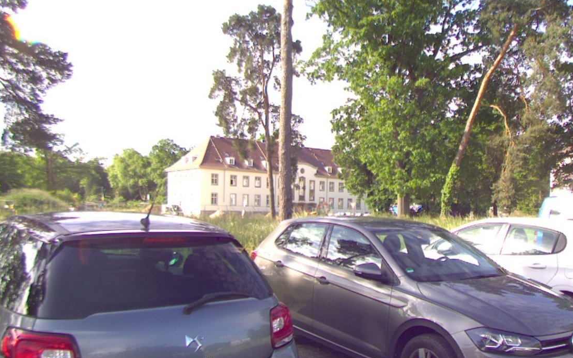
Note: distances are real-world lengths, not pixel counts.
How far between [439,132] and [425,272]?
4093 centimetres

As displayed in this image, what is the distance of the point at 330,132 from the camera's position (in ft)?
228

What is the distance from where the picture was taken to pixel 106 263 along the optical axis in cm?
281

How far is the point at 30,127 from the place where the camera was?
42271mm

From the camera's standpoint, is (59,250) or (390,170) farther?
(390,170)

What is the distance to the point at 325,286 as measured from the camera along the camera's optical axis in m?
5.00

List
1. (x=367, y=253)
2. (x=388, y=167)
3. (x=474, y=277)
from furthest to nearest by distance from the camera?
(x=388, y=167) → (x=367, y=253) → (x=474, y=277)

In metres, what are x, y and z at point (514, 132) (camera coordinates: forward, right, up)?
(37.04, 16.83, 3.31)

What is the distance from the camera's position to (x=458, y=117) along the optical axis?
4625 cm

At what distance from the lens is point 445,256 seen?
500 centimetres

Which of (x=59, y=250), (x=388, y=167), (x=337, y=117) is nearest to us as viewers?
(x=59, y=250)

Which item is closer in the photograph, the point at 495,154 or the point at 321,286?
the point at 321,286

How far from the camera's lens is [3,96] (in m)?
43.8

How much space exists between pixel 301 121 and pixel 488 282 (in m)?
50.1

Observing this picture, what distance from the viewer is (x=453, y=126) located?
1572 inches

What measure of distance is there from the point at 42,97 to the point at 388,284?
45.3m

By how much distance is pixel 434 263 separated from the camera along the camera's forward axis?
5.16m

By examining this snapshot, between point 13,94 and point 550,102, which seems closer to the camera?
point 550,102

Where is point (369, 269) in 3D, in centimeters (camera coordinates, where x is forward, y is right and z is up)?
(437, 73, -75)

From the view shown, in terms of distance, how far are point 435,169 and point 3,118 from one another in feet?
114

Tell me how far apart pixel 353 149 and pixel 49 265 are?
2702 inches

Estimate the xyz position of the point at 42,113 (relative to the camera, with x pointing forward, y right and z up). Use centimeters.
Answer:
(4337, -1911, 487)

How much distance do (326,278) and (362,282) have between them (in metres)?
0.50
